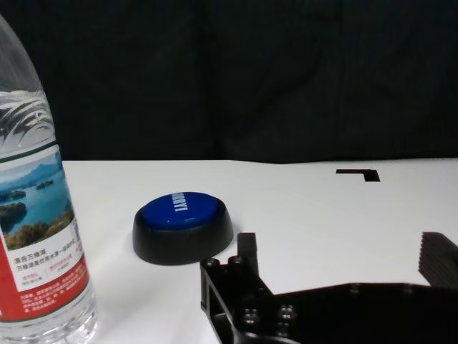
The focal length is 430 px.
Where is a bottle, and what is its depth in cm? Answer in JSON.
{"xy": [46, 293], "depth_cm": 23.7}
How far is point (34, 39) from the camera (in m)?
0.567
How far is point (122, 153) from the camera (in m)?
0.634
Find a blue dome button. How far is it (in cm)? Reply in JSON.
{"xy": [180, 211], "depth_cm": 35.6}
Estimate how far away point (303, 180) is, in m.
0.506
